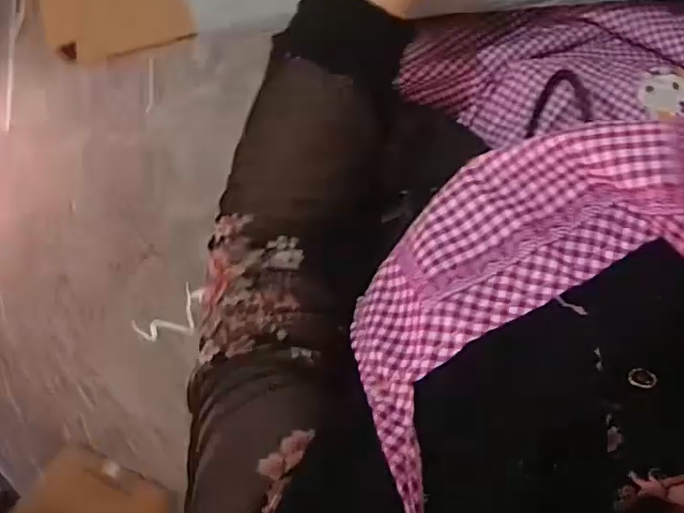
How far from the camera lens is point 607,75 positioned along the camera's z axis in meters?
0.345

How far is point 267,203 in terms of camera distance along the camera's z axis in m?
0.326

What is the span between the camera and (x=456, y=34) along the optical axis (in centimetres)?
40.3

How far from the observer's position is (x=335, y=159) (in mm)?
306

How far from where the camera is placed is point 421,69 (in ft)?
1.280

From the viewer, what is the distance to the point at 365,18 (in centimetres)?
29.3
